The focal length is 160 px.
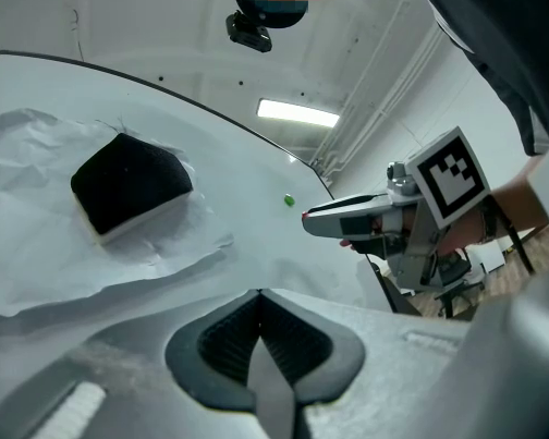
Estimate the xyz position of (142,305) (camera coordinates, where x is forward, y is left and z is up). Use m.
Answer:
(0.099, 0.102, -0.071)

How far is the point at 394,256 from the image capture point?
0.16 metres

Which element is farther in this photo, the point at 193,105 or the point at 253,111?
the point at 253,111

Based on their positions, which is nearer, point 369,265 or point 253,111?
point 369,265

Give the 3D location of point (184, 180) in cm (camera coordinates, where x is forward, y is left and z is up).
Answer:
(15.9, 9.7, 4.2)

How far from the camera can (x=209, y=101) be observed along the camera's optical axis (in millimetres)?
1922

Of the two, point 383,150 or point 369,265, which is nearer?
point 369,265

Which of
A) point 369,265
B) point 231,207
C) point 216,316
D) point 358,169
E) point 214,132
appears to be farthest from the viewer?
point 358,169

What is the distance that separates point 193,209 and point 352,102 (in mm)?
3189

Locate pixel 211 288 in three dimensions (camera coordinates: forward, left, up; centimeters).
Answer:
(15.3, 6.1, -7.0)

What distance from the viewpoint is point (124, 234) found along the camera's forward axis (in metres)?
0.11

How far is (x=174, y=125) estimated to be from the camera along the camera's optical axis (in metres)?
0.24

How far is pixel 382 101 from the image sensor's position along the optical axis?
2.08 metres

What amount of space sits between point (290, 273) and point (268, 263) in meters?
0.04

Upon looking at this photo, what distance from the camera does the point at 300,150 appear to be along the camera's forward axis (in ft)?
10.59

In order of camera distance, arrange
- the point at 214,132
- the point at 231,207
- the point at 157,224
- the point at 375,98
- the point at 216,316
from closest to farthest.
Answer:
1. the point at 216,316
2. the point at 157,224
3. the point at 231,207
4. the point at 214,132
5. the point at 375,98

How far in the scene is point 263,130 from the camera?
8.719ft

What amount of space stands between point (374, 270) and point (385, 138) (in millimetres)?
3059

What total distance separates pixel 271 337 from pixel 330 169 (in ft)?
11.55

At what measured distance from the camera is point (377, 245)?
204 millimetres

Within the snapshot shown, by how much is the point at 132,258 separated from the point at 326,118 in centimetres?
241.8

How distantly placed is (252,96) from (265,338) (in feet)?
9.21

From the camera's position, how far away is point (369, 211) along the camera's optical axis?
154 mm
